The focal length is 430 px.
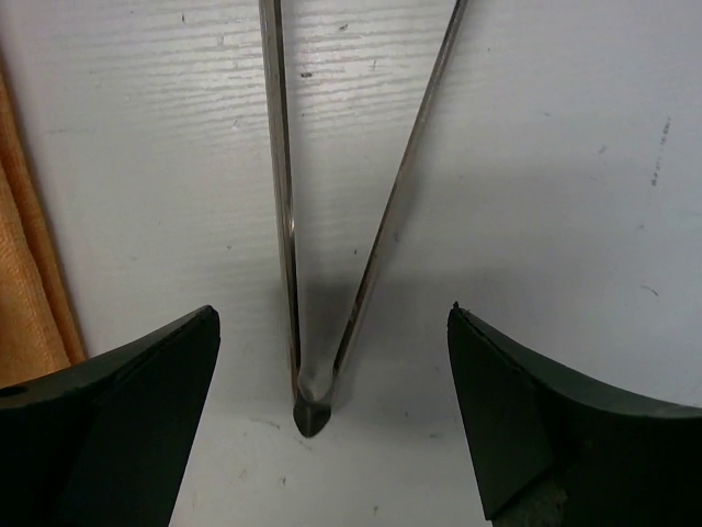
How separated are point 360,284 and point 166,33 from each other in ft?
0.419

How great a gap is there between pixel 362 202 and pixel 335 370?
0.081 m

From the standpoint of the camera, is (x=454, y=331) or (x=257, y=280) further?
(x=257, y=280)

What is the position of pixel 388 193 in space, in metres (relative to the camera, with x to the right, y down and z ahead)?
(0.016, -0.032, 0.180)

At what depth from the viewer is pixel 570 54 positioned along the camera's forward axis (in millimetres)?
161

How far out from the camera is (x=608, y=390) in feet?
0.266

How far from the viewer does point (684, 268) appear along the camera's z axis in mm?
182

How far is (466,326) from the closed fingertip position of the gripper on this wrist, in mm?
46

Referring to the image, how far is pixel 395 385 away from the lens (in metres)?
0.206

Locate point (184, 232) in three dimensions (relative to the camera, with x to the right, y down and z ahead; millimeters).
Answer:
(-73, -17, 189)

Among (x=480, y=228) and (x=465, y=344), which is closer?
(x=465, y=344)

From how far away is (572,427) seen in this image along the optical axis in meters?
0.067

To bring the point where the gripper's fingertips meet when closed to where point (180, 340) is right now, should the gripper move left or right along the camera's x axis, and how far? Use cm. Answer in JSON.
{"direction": "left", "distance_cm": 3.9}

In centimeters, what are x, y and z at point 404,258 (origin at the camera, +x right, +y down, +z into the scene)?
(2.3, -0.5, 18.7)

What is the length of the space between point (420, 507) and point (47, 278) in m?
0.214

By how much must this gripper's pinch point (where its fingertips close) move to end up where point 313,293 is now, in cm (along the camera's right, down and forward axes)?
(-1.1, -0.6, 4.5)

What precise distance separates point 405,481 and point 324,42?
0.209m

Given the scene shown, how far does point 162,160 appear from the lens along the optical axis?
0.592 feet

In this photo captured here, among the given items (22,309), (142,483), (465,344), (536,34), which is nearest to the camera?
(142,483)

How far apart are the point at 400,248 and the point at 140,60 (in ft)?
0.427

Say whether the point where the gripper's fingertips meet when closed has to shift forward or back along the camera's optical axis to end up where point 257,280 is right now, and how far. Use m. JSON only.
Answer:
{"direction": "forward", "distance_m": 0.044}

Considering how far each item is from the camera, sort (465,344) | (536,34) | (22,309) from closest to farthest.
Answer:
(465,344) → (536,34) → (22,309)

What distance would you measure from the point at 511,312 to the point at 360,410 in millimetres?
86

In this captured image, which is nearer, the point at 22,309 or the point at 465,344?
the point at 465,344

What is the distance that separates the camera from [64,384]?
0.262 feet

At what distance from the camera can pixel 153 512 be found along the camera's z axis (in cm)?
10.0

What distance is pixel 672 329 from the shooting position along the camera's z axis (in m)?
0.191
